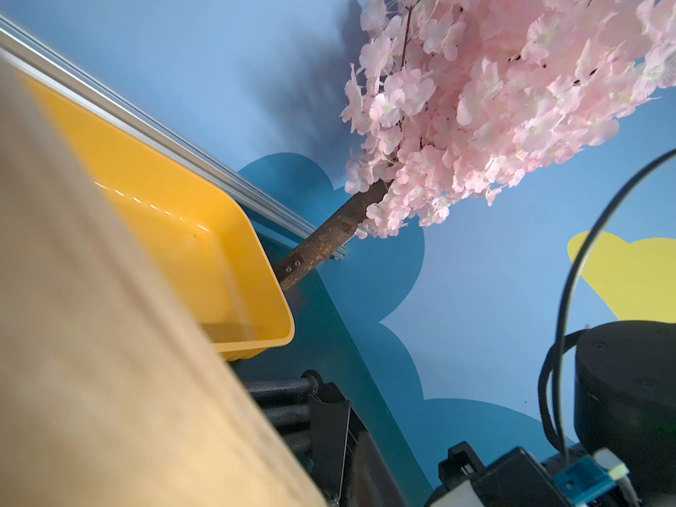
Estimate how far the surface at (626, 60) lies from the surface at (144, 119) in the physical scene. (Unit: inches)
approx. 18.6 inches
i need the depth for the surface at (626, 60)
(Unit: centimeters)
approx. 29.7 centimeters
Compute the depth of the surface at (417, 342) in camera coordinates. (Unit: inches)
approx. 28.5 inches
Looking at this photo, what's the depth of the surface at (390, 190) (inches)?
approx. 17.3 inches
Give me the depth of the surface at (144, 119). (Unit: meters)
approx. 0.302 meters
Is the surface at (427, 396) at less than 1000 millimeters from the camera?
yes
